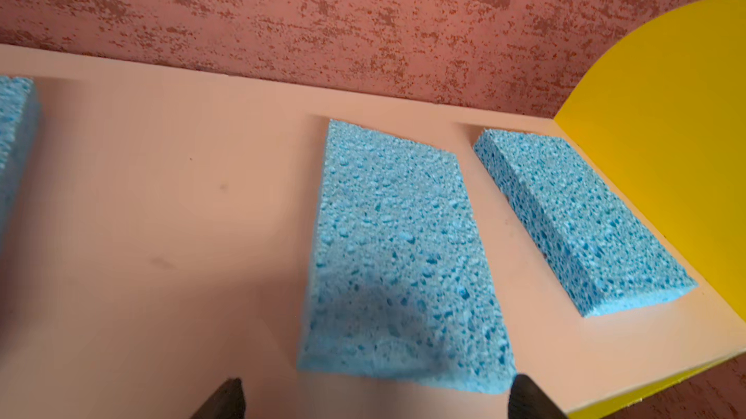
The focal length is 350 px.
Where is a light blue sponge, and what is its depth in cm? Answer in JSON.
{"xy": [402, 312], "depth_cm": 12.2}
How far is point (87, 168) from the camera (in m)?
0.14
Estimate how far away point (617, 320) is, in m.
0.17
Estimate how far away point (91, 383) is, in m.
0.10
